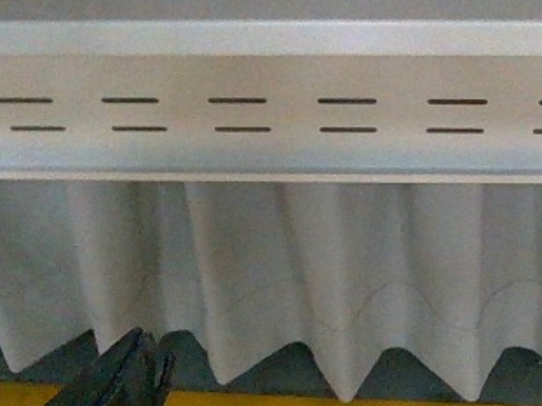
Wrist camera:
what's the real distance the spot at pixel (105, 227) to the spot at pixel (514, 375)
0.503 m.
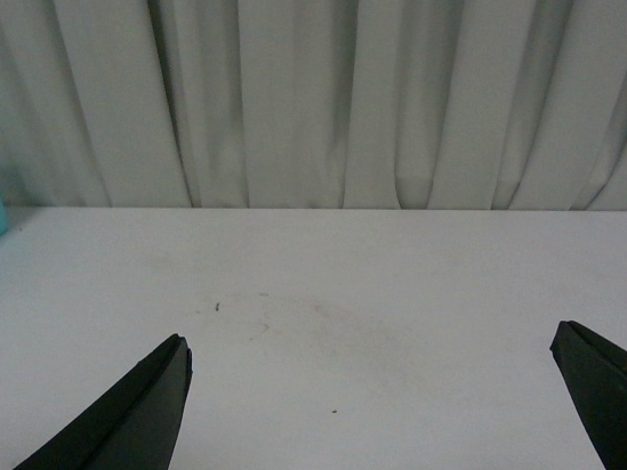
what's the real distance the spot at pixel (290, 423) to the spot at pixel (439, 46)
0.461 m.
